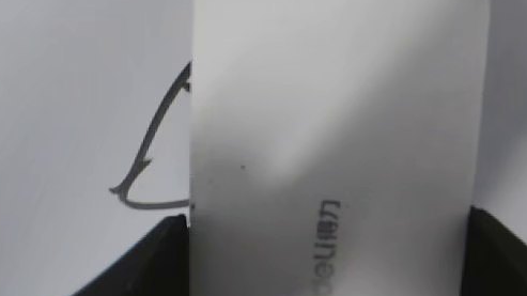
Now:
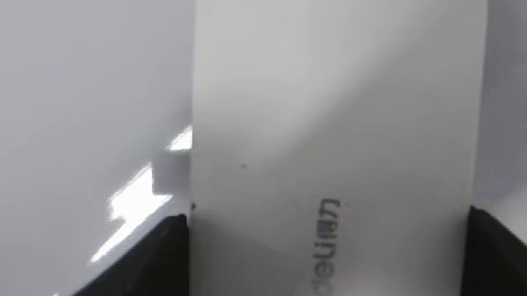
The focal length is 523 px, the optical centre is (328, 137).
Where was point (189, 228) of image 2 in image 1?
on the gripper
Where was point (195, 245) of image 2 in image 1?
on the gripper
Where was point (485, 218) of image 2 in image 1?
on the gripper
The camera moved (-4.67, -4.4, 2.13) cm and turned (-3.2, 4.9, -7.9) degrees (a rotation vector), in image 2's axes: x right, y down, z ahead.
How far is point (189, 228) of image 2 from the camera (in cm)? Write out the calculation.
Same point in image 1: it moves with the camera, so can't triangulate
Depth by eye ≈ 11.3 cm
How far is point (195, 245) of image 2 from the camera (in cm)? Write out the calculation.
Same point in image 1: it moves with the camera, so can't triangulate
Depth by eye ≈ 11.3 cm
